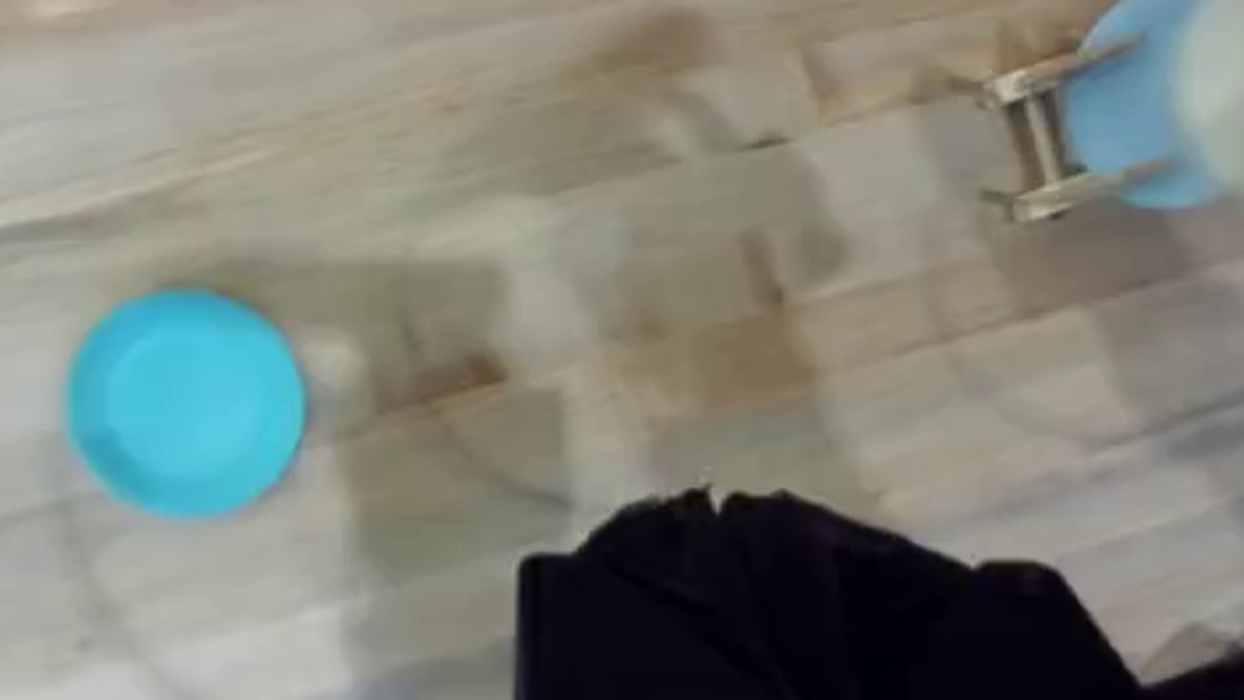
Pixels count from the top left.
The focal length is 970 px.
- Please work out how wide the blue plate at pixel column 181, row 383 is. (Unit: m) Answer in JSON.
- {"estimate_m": 0.115}
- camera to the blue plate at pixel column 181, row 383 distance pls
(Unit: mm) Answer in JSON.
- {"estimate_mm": 490}
